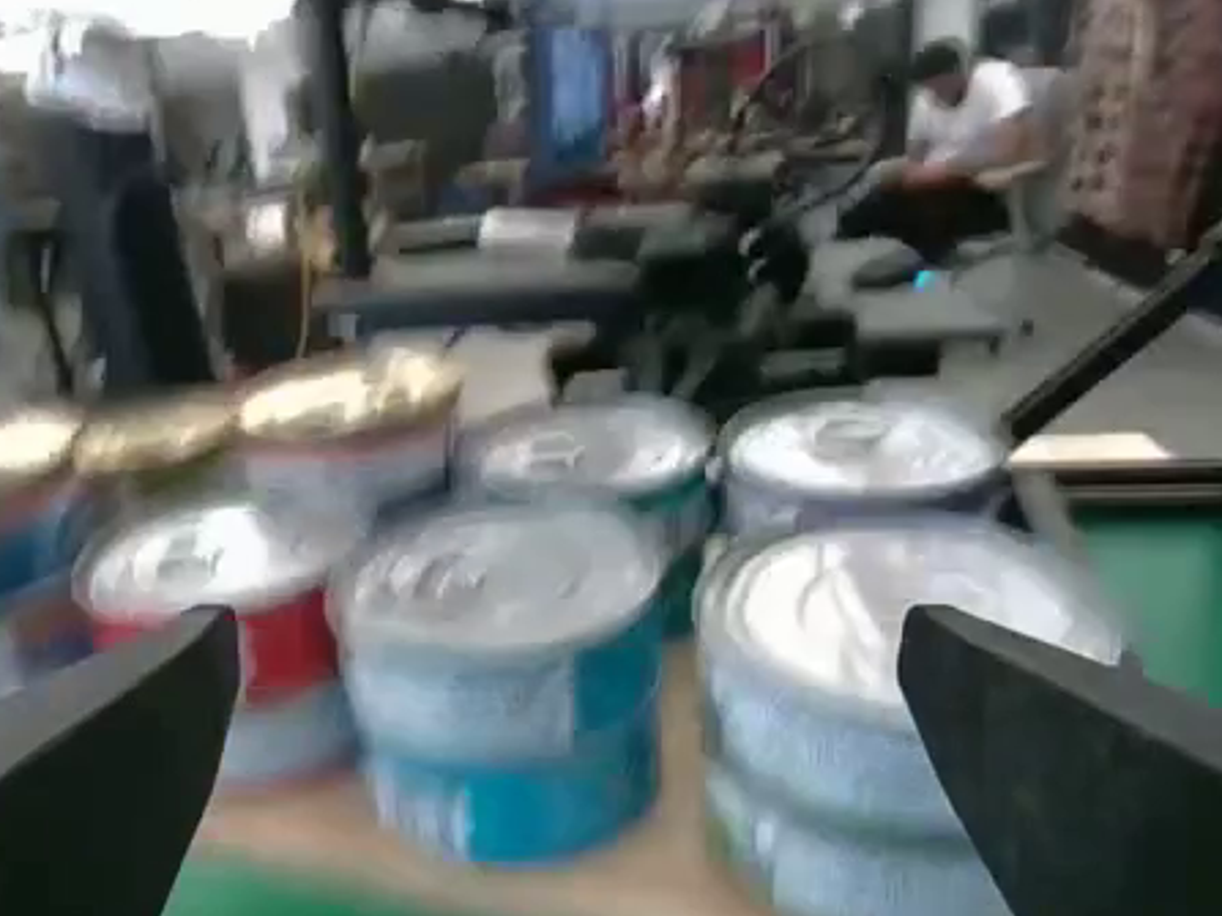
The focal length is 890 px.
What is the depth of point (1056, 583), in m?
0.194
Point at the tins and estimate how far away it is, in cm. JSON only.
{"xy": [501, 657], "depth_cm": 19.6}
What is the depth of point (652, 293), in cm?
53.8
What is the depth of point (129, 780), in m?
0.081
